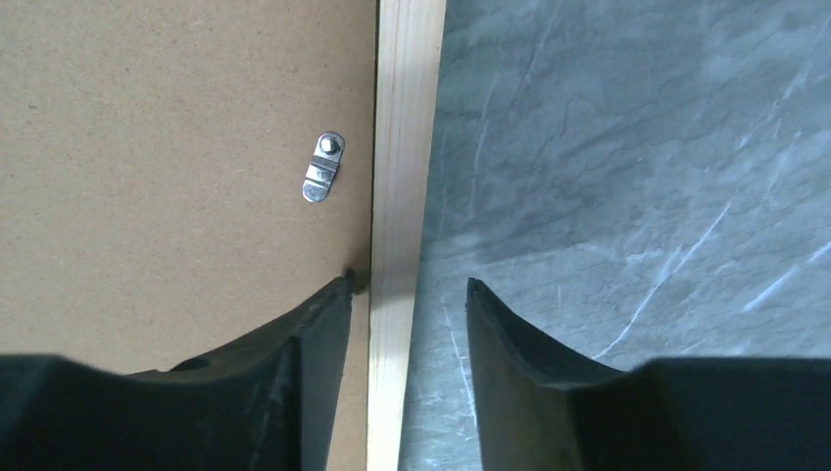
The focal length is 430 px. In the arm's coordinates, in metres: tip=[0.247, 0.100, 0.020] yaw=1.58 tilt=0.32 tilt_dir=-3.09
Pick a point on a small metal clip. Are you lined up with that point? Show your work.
Small metal clip: at (327, 156)
Spot straight below the gripper: (407, 277)
Offset right in the picture: about -0.024 m
Offset up in the picture: about 0.044 m
Picture right, in the arm's axes = (cos(yaw), sin(yaw)) = (cos(1.58), sin(1.58)) = (-0.009, 1.000)
Picture up, in the arm's axes = (-sin(yaw), cos(yaw)) = (-1.000, -0.009)
Move = offset right * picture right + offset up * picture up = -0.024 * (-0.009, 1.000) + 0.044 * (-1.000, -0.009) = (-0.044, -0.024) m
New position = tip + move = (0.247, 0.100) + (-0.044, -0.024) = (0.203, 0.076) m
Length of the move = sqrt((-0.044)^2 + (-0.024)^2) = 0.050 m
Lined up (within 0.02 m)? 0.050 >= 0.02, so no
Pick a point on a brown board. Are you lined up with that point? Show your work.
Brown board: at (174, 98)
Spot straight below the gripper: (407, 277)
Offset right in the picture: about -0.065 m
Offset up in the picture: about 0.064 m
Picture right, in the arm's axes = (cos(yaw), sin(yaw)) = (cos(1.58), sin(1.58)) = (-0.009, 1.000)
Picture up, in the arm's axes = (-sin(yaw), cos(yaw)) = (-1.000, -0.009)
Move = offset right * picture right + offset up * picture up = -0.065 * (-0.009, 1.000) + 0.064 * (-1.000, -0.009) = (-0.063, -0.066) m
New position = tip + move = (0.247, 0.100) + (-0.063, -0.066) = (0.184, 0.034) m
Length of the move = sqrt((-0.063)^2 + (-0.066)^2) = 0.091 m
Lined up (within 0.02 m)? 0.091 >= 0.02, so no
